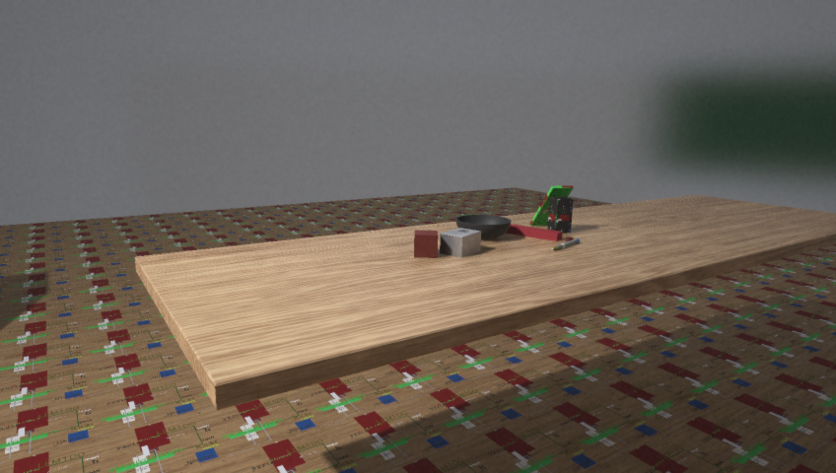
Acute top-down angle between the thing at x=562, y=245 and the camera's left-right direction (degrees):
48
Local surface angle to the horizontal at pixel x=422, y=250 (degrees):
90
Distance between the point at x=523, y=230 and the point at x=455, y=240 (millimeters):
269
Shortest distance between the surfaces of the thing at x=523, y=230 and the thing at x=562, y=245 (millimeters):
36
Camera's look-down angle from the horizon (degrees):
12
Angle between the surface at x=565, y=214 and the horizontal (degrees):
90
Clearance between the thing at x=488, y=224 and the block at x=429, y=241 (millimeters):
123
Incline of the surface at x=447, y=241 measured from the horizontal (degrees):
90
